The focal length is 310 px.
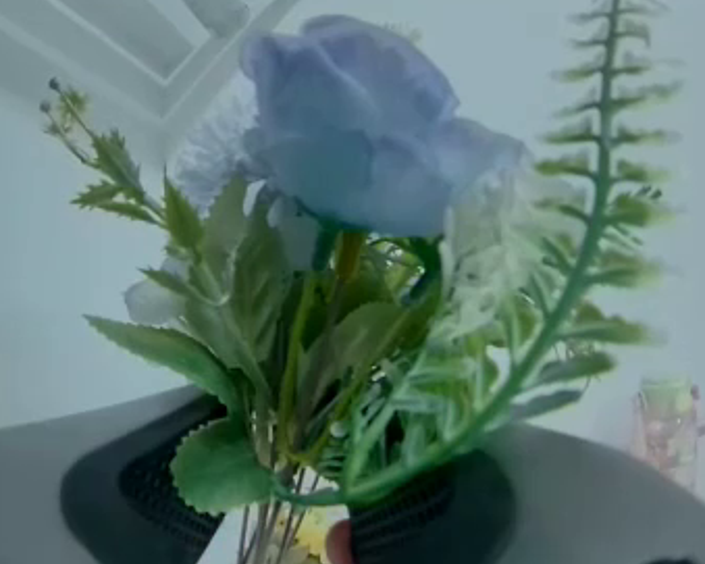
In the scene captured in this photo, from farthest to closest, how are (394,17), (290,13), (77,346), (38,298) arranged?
(290,13)
(394,17)
(77,346)
(38,298)

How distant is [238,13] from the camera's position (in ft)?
2.214

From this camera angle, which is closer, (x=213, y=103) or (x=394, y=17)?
(x=394, y=17)

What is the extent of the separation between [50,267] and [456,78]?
0.862 meters

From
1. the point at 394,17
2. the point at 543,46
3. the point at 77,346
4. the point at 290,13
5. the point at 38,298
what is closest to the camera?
the point at 38,298

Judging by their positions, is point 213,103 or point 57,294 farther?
point 213,103

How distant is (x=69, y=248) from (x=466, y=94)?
83.3cm

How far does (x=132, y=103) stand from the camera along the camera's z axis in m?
0.643

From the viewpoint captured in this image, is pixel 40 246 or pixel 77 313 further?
pixel 77 313

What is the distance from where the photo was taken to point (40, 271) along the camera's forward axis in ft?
1.287

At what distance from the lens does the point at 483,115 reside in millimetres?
528

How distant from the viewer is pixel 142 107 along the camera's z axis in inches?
26.83

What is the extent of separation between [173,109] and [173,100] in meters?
0.038

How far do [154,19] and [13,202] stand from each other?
2.274ft

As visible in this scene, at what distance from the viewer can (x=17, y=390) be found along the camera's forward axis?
1.067 feet

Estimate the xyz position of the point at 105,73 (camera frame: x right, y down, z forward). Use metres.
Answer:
(-0.634, -0.532, 0.548)

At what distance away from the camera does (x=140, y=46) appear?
0.653m

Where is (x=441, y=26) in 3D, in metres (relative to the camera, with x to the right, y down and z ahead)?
(0.222, -0.549, 0.560)

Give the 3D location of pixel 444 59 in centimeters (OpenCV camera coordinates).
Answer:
(20.7, -44.8, 55.4)

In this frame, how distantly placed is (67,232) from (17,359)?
0.260m

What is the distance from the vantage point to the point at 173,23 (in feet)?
2.128

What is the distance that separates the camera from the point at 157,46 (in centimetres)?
68.9

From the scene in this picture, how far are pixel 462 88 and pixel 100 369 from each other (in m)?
0.895
